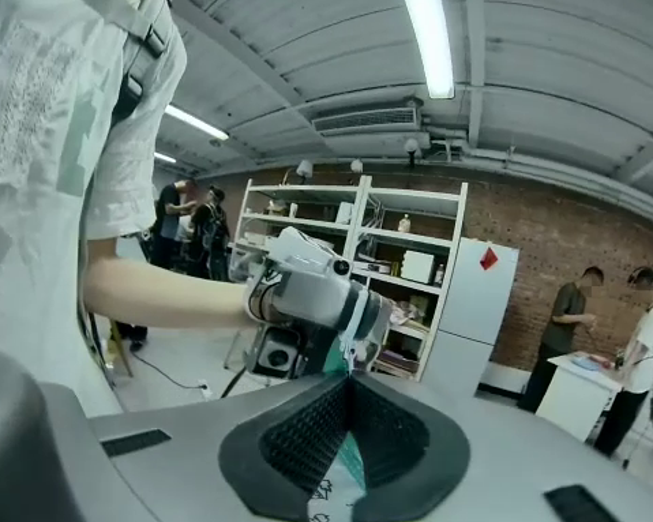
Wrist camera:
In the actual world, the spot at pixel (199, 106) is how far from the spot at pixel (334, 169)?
2.36 m

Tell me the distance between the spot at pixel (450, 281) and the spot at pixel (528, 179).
1.70 m

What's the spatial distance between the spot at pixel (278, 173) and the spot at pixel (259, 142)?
0.69 m

